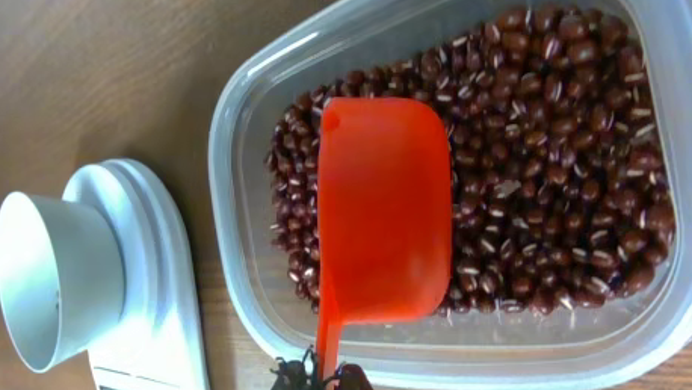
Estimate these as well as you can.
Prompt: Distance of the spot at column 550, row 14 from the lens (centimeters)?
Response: 14.1

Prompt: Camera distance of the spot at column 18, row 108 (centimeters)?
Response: 54.4

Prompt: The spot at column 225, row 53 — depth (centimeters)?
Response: 30.6

